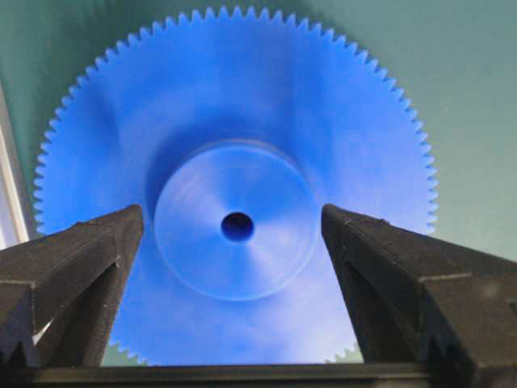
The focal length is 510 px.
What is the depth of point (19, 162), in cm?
21.3
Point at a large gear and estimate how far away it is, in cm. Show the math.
Location: (235, 186)
Endpoints: (38, 188), (435, 182)
Size in the image = sqrt((435 - 38)^2 + (188 - 182)^2) = 397 px
Physical size: about 15.9 cm
Distance = focal length * physical size / size in the image = 510 * 15.9 / 397 = 20.4 cm
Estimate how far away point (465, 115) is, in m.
0.211
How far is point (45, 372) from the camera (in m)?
0.094
